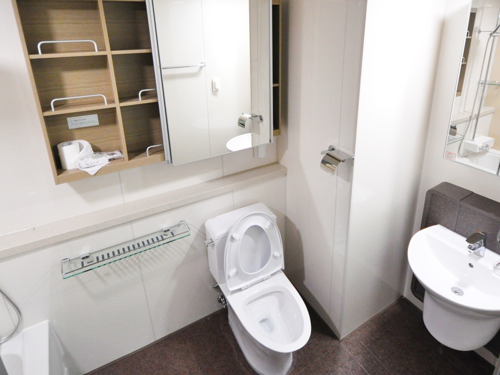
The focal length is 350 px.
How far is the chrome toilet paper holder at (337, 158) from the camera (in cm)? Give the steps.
Opposite edges: (328, 148), (352, 163)
True size: about 13.3 cm
Apparent size = sqrt((352 - 328)^2 + (163 - 148)^2) = 28 px
Distance = focal length * true size / apparent size = 350 * 13.3 / 28 = 166.2 cm
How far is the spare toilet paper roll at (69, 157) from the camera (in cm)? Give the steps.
Opposite edges: (68, 141), (68, 169)
True size: about 11.9 cm
Apparent size = 169 - 141 = 28 px
Distance = focal length * true size / apparent size = 350 * 11.9 / 28 = 148.8 cm
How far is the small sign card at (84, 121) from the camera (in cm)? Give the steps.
Opposite edges: (67, 123), (98, 119)
True size: about 13.2 cm
Apparent size = sqrt((98 - 67)^2 + (123 - 119)^2) = 31 px
Distance = focal length * true size / apparent size = 350 * 13.2 / 31 = 149.0 cm
